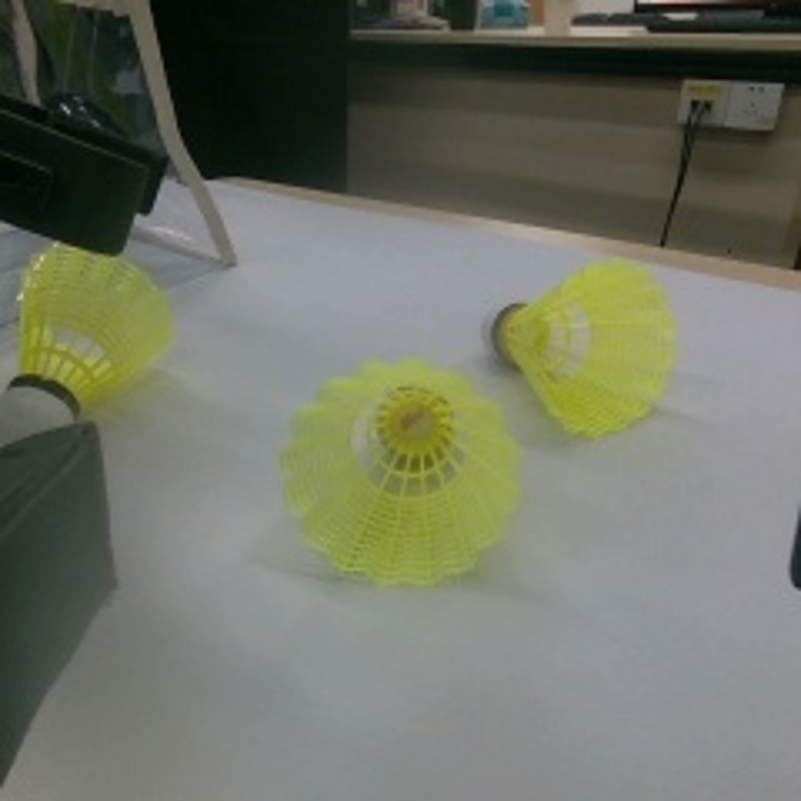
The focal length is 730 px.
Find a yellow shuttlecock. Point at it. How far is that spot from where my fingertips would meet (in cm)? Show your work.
Where the fingertips would meet: at (444, 442), depth ≈ 11.2 cm
Yellow shuttlecock: at (398, 458), depth ≈ 24.3 cm
Forward = object depth - fingertip depth = 24.3 - 11.2 = 13.1 cm
Right of the fingertips ≈ -0.5 cm
Down from the fingertips ≈ 1.3 cm
Straight-line distance = √(forward² + right² + down²) = √(13.1² + (-0.5)² + 1.3²) = 13.2 cm
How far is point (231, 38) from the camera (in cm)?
118.0
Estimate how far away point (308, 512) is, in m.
0.207
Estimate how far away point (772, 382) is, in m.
0.303
